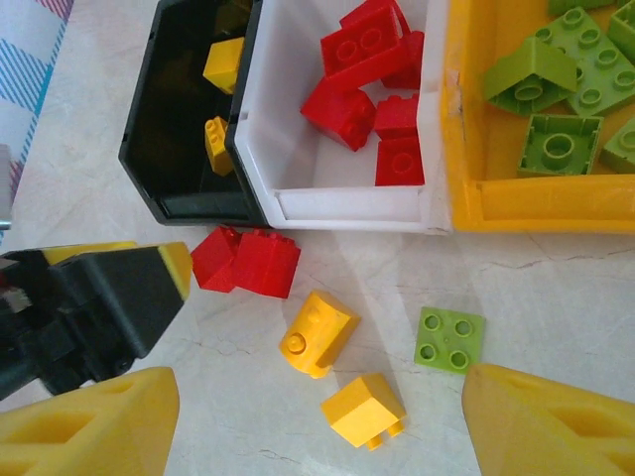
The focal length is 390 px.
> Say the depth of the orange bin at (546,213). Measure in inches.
about 7.0 in
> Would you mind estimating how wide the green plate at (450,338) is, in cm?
about 3.3 cm
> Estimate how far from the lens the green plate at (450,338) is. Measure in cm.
about 20.5 cm
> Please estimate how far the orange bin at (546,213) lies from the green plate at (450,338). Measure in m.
about 0.078 m
